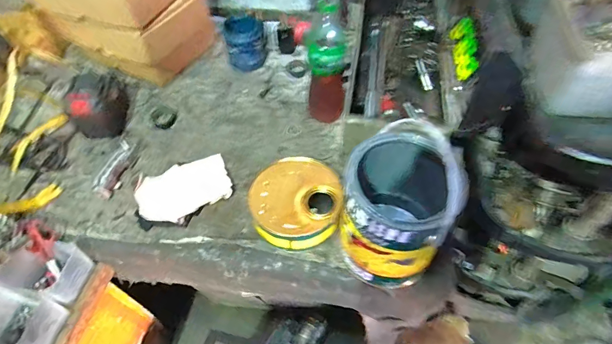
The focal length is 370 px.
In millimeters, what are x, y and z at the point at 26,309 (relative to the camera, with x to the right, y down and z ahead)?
(-490, 244, 705)

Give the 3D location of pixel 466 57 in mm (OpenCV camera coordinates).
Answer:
(326, -232, 728)

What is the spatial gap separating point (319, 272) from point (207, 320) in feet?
2.085

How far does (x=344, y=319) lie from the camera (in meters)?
1.180

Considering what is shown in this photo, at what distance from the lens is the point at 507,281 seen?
2.620ft

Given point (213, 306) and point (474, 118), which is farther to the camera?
point (213, 306)

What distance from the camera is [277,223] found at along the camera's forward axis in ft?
2.129

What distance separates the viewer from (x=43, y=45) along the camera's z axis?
37.57 inches

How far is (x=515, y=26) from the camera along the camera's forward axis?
570mm

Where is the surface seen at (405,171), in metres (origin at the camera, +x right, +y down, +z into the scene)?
(0.169, -0.001, 0.617)

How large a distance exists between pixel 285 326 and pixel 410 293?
0.512 m

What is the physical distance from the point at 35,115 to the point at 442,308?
98.9 centimetres

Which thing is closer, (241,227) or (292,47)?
(241,227)

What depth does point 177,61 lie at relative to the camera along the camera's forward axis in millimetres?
946

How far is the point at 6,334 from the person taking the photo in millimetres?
694

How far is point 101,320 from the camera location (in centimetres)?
75.4

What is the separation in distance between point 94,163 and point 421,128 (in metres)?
0.659

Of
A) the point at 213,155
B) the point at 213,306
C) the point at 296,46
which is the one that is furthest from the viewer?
the point at 213,306

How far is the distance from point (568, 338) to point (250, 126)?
1.140 meters

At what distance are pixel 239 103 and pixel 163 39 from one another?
0.690 feet

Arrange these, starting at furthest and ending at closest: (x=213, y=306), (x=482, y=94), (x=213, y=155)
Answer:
(x=213, y=306), (x=213, y=155), (x=482, y=94)

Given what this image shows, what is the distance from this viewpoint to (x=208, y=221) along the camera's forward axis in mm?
721

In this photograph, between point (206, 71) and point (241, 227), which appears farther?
point (206, 71)
